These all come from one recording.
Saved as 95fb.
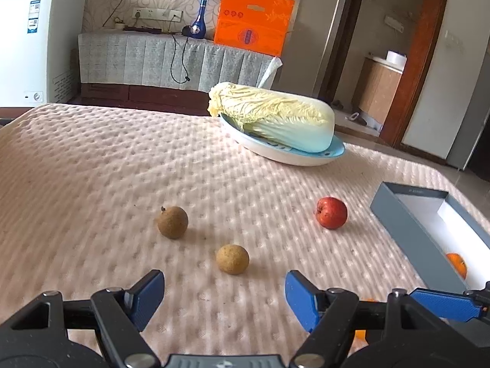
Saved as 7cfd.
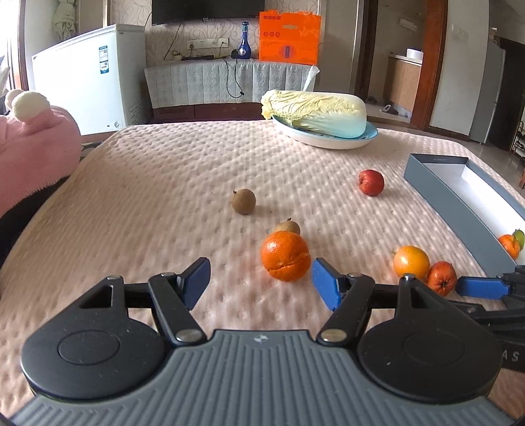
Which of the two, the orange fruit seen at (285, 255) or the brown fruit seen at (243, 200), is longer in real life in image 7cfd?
orange fruit

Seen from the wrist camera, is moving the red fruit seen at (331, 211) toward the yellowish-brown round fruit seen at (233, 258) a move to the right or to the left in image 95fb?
left

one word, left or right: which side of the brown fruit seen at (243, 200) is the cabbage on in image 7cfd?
right

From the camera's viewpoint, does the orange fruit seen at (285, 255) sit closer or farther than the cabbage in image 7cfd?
closer

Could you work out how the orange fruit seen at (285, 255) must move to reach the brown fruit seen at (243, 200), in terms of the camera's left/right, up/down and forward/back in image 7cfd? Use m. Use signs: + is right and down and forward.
[-0.036, -0.041, +0.073]

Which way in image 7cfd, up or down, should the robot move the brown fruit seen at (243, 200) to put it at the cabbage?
up

